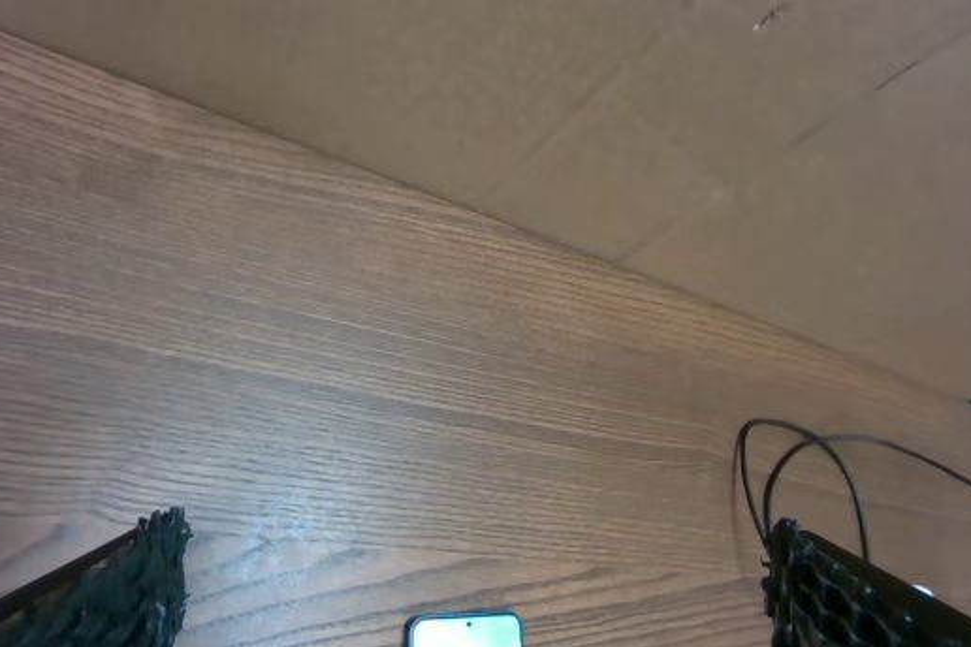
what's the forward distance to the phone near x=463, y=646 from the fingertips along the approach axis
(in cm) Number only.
16.7

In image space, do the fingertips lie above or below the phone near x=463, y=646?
Above.

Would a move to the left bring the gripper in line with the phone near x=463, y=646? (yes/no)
Yes.

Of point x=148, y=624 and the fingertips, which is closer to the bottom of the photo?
Point x=148, y=624.

